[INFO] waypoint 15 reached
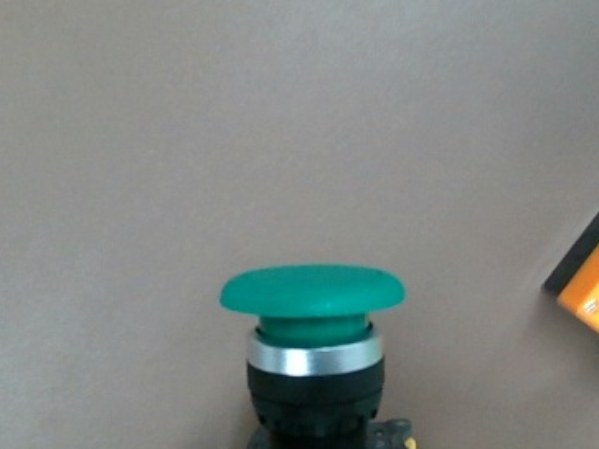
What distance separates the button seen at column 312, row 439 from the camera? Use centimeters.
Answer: 13.4 centimeters.
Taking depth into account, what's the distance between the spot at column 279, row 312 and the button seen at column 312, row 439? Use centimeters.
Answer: 2.9 centimeters.
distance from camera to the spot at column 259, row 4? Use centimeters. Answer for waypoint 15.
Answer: 38.8 centimeters.
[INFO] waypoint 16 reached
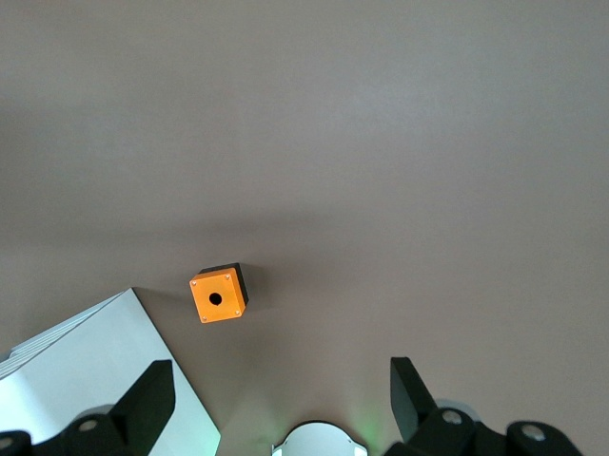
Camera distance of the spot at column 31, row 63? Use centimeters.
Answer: 60.9 centimeters.
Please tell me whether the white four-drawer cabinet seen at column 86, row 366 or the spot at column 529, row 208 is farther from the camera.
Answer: The spot at column 529, row 208.
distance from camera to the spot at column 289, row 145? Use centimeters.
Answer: 61.3 centimeters.
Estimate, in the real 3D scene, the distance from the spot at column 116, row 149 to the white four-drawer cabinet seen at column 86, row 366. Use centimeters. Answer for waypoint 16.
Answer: 35.3 centimeters.
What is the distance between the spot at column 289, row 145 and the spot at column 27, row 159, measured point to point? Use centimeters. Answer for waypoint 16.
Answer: 46.6 centimeters.
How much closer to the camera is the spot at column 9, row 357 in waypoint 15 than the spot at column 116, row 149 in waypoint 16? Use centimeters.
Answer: 21.0 centimeters.
